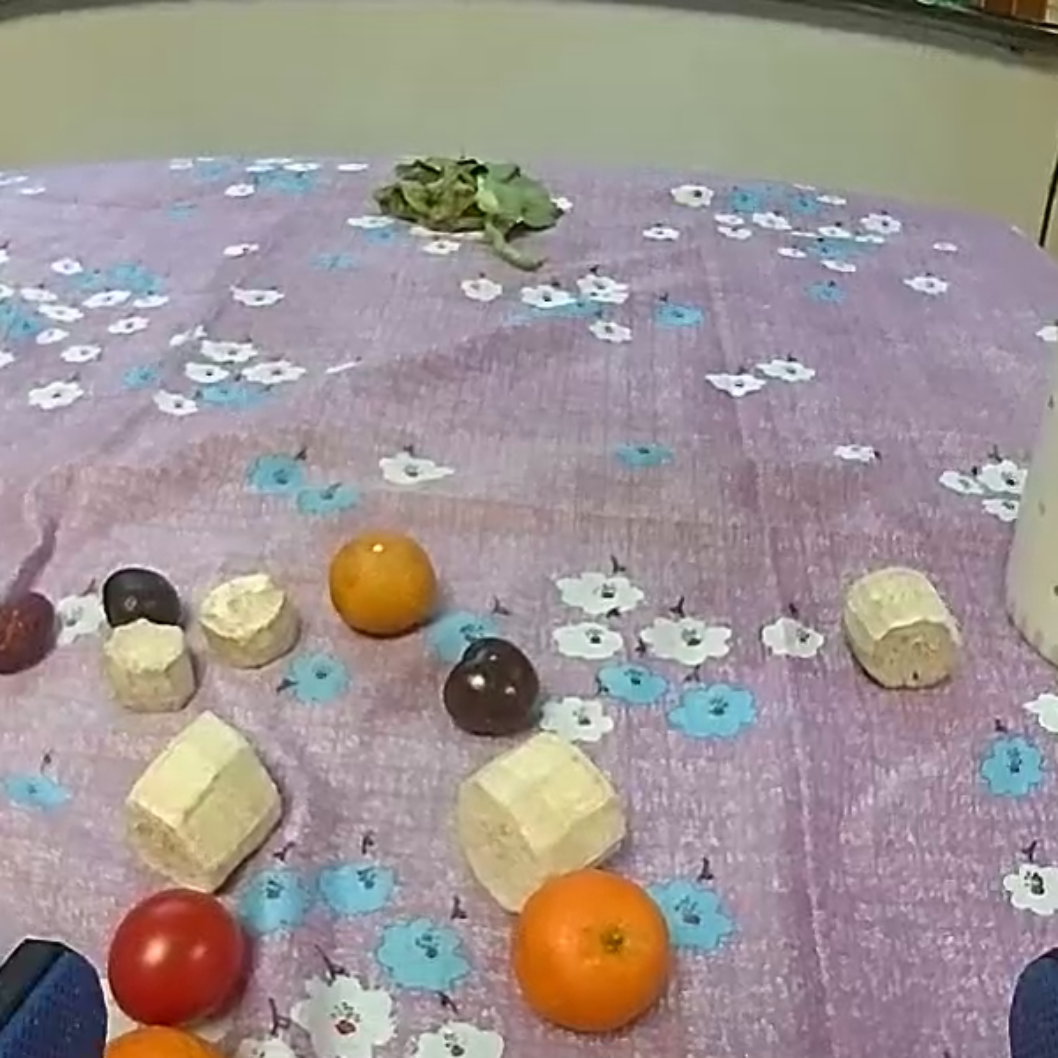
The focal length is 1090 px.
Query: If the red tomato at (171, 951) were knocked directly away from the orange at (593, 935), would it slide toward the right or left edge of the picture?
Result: Left
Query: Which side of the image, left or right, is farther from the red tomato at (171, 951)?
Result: Right
